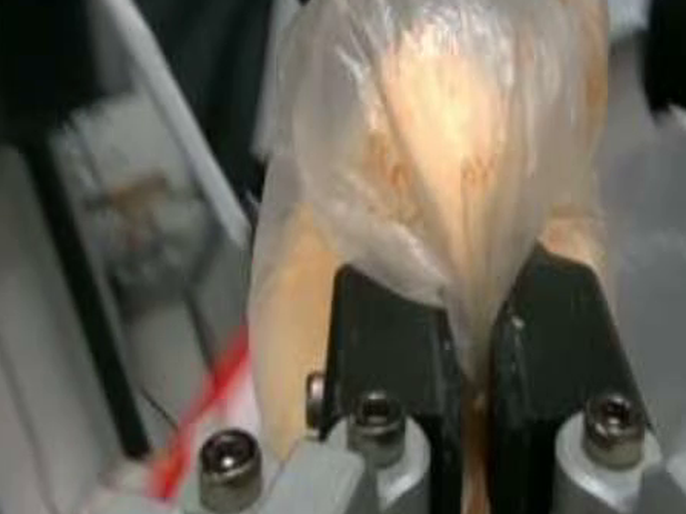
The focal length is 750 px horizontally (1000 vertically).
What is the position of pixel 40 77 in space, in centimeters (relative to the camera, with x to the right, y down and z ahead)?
(-40.1, -18.1, 100.9)

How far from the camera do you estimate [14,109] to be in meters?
0.921

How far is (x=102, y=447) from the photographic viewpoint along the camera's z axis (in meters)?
1.318

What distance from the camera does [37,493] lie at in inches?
42.86

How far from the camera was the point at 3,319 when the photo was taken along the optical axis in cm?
110.0

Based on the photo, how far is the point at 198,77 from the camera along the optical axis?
1194 mm

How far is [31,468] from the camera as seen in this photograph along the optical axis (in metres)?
1.082

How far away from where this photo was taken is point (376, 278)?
4.71 inches

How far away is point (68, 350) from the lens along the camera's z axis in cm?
127.7

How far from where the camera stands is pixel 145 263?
186.6 cm
